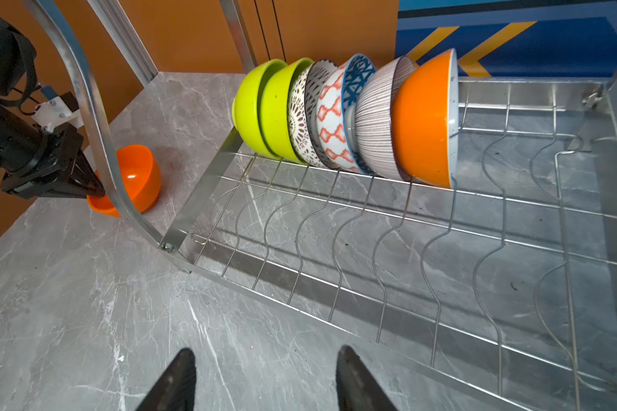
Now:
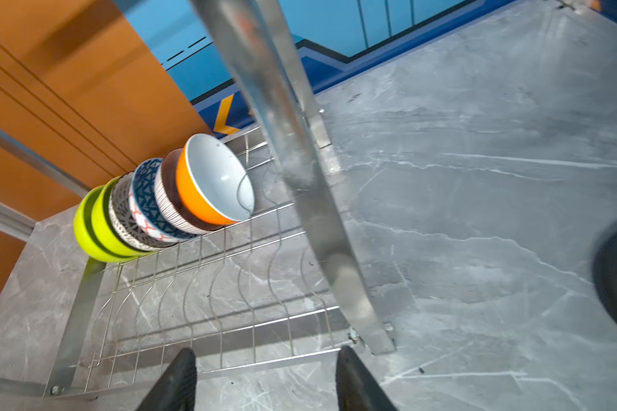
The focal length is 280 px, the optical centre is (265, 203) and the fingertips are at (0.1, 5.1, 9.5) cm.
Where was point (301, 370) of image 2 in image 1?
[465, 402]
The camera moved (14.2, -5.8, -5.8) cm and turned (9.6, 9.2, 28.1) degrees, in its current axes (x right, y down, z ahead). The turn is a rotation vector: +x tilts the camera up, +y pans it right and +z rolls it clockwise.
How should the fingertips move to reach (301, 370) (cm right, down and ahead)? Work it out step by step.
Same point in image 1: (465, 402)
Lens distortion: small
Corrected for the turn = (465, 402) rotated by (-9.6, -9.2, -28.1) degrees = (497, 337)
Disparity in x = 497 - 301 = 196 px
Pixels from centre = 497 - 265 = 232 px
Depth = (focal length * move right - pixels from centre * move ahead) / disparity = (280 * 14.2 - 232 * (-5.8)) / 196 = (3976 - (-1345.6)) / 196 = 5321.6 / 196 = 27.2 cm
Right of the camera ≈ 3.5 cm
Down from the camera ≈ 15.2 cm
Offset = (right, down, depth) - fingertips = (3.5, 15.2, 27.2) - (0.1, 5.1, 9.5) = (3.4, 10.1, 17.7) cm
If I closed now, would that point be between the fingertips? no
